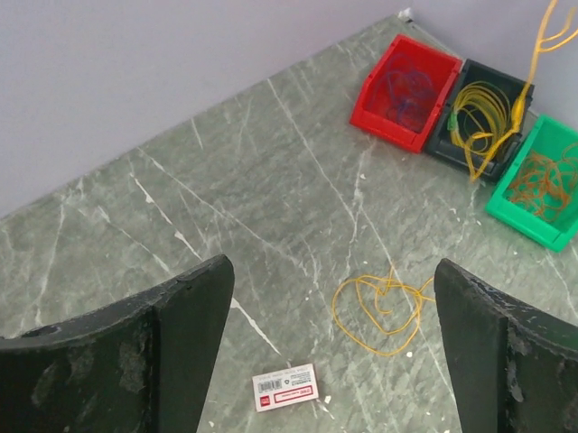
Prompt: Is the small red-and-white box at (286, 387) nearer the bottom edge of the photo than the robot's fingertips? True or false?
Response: True.

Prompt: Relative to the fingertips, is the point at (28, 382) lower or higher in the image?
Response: Lower.

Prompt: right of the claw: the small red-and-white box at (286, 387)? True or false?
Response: False.

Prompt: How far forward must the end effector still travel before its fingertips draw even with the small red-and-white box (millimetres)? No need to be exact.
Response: 46

